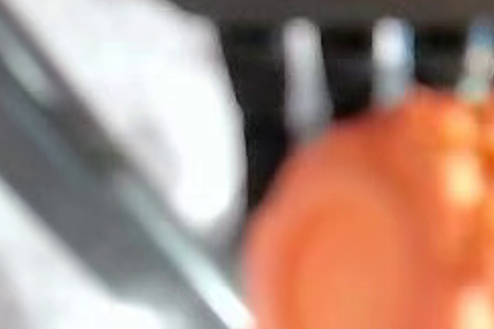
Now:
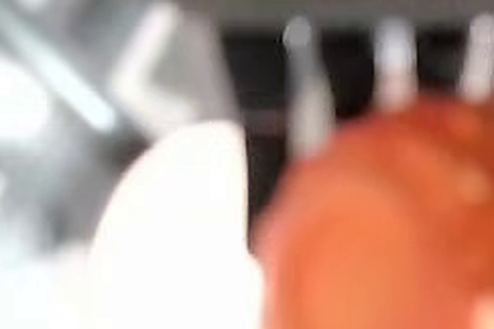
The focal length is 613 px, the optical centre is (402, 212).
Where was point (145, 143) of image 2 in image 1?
out of view
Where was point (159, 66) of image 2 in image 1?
hidden
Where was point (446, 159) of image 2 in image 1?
moved
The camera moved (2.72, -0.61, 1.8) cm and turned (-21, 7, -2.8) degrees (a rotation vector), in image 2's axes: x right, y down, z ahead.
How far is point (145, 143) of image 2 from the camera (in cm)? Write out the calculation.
In image 1: out of view, so can't triangulate
Depth ≈ 36.6 cm
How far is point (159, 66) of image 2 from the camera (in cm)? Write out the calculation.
In image 1: hidden, so can't triangulate
Depth ≈ 37.1 cm
